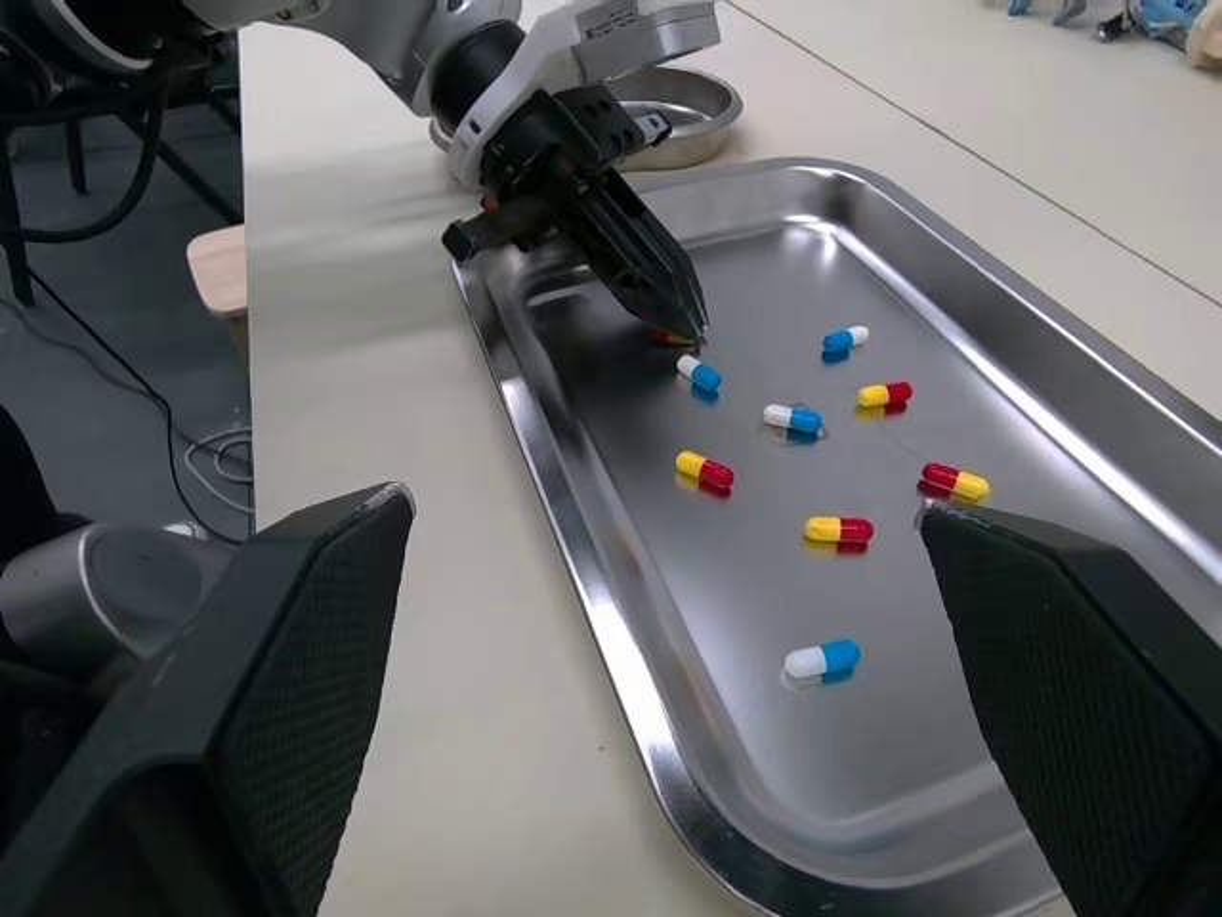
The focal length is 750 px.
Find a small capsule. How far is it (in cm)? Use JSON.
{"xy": [690, 463], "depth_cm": 24.9}
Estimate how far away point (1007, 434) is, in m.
0.261
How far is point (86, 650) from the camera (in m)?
0.341
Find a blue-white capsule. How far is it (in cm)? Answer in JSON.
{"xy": [846, 339], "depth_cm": 29.2}
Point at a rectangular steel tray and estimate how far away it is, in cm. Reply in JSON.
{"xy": [854, 797], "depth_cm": 17.8}
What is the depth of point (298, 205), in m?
0.400
